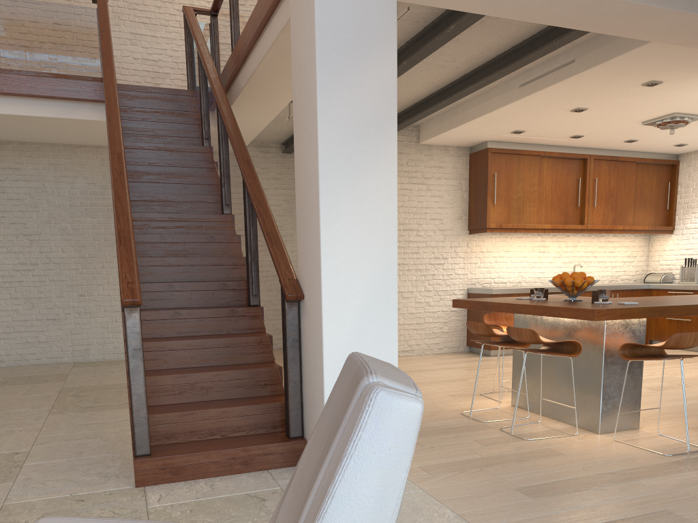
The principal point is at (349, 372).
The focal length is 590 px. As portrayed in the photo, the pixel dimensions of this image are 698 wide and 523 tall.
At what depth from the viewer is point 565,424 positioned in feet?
14.7

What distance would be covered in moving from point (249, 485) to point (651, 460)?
7.94 feet

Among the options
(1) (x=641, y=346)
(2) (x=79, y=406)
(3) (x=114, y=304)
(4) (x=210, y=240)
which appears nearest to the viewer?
(1) (x=641, y=346)

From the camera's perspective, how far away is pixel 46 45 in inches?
247

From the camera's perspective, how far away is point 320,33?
2.95 meters

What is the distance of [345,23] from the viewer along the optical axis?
9.80ft

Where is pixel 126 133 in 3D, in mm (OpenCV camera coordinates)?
(-2222, -2389, 5932)

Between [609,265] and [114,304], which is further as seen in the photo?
[609,265]

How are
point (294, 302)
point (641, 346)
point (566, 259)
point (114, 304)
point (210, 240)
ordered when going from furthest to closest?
point (566, 259), point (114, 304), point (210, 240), point (641, 346), point (294, 302)

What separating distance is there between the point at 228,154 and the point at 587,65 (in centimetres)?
313

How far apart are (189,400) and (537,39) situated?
3995mm

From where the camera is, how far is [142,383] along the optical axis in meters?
3.28

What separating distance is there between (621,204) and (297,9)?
6.90 metres

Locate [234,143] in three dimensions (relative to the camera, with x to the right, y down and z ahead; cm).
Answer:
(-89, -177, 458)

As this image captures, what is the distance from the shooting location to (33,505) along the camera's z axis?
307 cm

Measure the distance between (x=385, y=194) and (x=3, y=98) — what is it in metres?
5.23

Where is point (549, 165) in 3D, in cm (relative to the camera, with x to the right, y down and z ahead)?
(275, -282, 813)

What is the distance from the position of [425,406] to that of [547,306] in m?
1.54

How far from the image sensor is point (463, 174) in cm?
810

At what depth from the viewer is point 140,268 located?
179 inches

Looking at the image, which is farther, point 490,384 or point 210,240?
point 490,384

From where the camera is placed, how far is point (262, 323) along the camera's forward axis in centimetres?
443

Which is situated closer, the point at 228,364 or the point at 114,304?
the point at 228,364
